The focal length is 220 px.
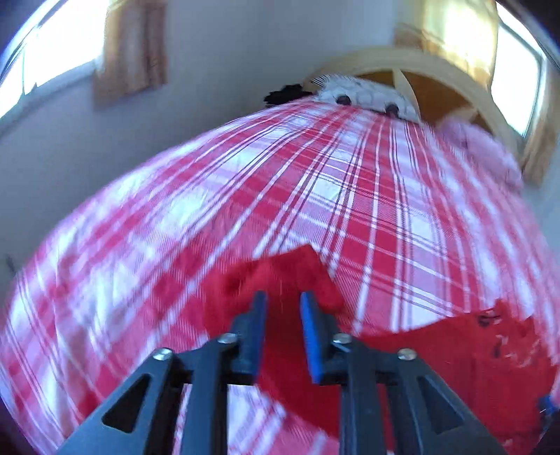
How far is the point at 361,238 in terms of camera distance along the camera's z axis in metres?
0.268

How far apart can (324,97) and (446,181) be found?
73.1cm

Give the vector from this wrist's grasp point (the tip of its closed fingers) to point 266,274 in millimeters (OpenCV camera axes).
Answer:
(-15, -2, 77)

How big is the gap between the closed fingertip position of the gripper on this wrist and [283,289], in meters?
0.067

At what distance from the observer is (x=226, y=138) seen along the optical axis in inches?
17.76

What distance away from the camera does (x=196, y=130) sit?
114.3 cm

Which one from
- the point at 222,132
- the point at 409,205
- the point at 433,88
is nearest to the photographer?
the point at 409,205

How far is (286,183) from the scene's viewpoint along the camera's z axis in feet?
1.095

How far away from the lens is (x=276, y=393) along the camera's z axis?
140 mm

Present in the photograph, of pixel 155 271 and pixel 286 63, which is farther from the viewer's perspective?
pixel 286 63

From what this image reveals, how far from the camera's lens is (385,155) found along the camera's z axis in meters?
0.483

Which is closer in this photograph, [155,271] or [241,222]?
[155,271]

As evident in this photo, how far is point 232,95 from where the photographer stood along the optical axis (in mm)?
1213

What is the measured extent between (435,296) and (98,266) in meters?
0.420

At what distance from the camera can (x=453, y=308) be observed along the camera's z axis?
0.196m

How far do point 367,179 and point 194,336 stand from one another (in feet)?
1.223

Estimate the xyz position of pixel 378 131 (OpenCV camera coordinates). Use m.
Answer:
(0.346, -0.390, 0.640)

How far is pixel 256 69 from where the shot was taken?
1239mm

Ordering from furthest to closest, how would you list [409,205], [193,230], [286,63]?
[286,63], [409,205], [193,230]

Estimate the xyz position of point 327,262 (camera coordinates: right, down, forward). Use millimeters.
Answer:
(52, 25, 238)

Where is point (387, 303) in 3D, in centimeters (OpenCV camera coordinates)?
(11.4, 6.7, 20.6)

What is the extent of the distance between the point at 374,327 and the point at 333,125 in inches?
24.30

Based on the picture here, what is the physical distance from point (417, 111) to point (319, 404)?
5.264 feet

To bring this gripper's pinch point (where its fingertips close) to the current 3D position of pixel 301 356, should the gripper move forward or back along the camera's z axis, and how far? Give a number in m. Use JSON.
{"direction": "forward", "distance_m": 0.027}

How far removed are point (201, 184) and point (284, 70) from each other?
1.513 meters

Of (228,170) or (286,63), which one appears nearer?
(228,170)

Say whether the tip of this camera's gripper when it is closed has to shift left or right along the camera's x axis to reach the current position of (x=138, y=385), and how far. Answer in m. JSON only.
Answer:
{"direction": "left", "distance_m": 0.046}
